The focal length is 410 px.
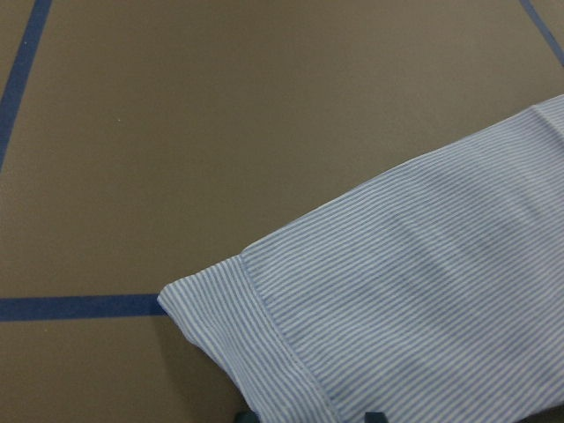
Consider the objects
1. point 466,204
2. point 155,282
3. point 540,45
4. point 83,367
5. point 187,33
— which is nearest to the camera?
point 83,367

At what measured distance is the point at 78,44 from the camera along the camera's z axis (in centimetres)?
25.0

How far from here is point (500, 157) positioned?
262 millimetres

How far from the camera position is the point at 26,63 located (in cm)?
23.5

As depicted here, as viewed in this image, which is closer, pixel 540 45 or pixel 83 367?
pixel 83 367

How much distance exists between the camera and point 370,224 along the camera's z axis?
218 mm

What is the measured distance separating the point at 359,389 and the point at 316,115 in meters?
0.160

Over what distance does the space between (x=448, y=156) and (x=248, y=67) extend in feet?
0.457

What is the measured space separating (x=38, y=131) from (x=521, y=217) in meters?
0.272

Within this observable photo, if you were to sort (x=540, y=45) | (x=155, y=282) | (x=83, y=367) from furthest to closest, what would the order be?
(x=540, y=45) → (x=155, y=282) → (x=83, y=367)

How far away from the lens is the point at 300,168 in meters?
0.231

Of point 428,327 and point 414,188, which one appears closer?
point 428,327

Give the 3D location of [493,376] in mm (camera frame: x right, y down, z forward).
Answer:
(95, 73, 183)

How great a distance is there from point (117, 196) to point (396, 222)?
144 mm

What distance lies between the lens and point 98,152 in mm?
213

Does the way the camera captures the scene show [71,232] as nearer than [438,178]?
Yes

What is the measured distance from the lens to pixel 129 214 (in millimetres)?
199

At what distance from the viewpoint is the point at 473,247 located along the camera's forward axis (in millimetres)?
223

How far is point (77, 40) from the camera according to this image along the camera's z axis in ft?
0.822

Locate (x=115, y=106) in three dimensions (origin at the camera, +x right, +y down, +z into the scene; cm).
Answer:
(-9.4, -6.1, 23.0)

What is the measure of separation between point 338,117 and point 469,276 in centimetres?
12.0

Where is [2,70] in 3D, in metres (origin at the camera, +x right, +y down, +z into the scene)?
(-0.158, -0.081, 0.229)

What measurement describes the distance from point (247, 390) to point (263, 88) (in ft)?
0.581
